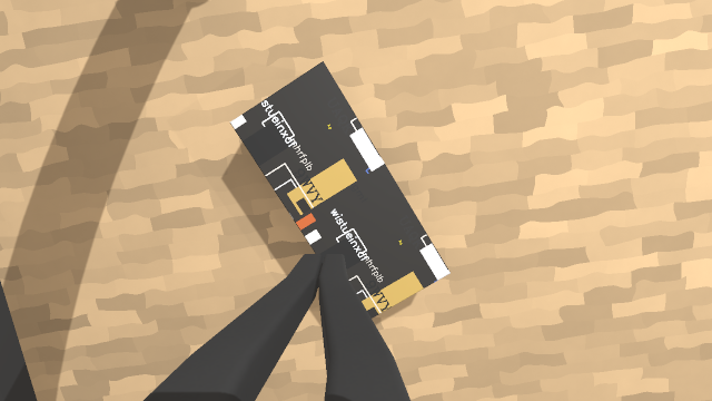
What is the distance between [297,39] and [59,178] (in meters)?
0.290

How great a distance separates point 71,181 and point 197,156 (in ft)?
0.450

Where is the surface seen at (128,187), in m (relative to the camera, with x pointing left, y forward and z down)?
(0.240, 0.346, -0.014)

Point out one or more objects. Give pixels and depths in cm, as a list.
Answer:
- box [339, 189]: 28.9 cm

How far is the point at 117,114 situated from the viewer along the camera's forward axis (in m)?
0.335

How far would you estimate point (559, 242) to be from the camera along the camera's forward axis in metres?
0.351

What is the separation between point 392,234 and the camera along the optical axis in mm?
294

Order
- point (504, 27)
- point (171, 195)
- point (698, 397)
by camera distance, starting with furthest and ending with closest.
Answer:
1. point (698, 397)
2. point (171, 195)
3. point (504, 27)

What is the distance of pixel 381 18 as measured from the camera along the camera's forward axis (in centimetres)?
32.1

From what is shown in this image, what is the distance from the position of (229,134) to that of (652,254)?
1.532 feet

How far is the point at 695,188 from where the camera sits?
342mm

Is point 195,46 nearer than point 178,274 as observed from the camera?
Yes

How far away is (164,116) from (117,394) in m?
0.324

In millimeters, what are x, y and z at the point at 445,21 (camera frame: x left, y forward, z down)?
(-88, 321, -175)

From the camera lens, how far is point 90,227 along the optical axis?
35.2 cm

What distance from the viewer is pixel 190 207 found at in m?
0.348

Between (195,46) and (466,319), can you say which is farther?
(466,319)

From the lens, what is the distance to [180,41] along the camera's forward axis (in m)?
0.325
